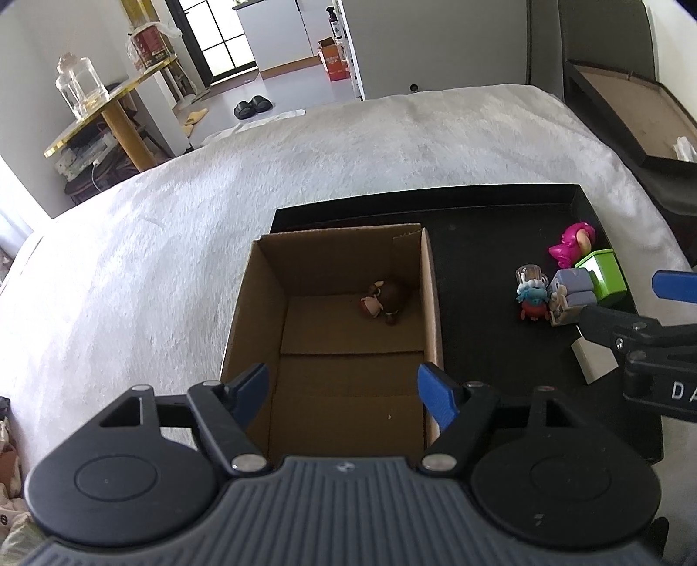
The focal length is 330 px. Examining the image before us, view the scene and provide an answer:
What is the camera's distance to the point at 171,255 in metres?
0.449

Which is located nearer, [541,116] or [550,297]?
[550,297]

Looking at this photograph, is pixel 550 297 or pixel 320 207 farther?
pixel 320 207

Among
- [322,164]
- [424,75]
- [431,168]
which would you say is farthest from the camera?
[424,75]

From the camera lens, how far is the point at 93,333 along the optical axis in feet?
1.312

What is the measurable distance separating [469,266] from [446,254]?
0.028 m

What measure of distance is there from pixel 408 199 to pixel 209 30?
3.024 m

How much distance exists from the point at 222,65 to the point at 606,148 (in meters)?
3.121

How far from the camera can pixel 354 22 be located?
103.0 cm

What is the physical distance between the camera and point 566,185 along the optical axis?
311 millimetres

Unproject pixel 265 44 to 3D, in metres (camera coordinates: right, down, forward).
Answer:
(-0.587, -1.869, 1.889)

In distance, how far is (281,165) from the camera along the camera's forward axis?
521 millimetres

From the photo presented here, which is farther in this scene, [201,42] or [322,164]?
[201,42]

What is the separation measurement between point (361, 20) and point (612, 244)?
1338mm

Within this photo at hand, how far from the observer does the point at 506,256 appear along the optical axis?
313 mm

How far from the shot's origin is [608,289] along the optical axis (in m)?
0.226

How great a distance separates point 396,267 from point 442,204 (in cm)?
13.8

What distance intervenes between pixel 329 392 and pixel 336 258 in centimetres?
11.6

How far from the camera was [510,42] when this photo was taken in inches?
40.99

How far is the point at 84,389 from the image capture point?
0.345 meters

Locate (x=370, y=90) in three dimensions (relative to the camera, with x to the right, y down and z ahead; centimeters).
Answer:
(13.0, -94.5, 132.5)

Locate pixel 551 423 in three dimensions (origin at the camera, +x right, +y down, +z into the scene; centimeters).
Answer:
(6.2, 4.0, 7.7)

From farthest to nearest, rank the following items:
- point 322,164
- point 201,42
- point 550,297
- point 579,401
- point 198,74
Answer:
point 198,74 > point 201,42 > point 322,164 > point 550,297 > point 579,401
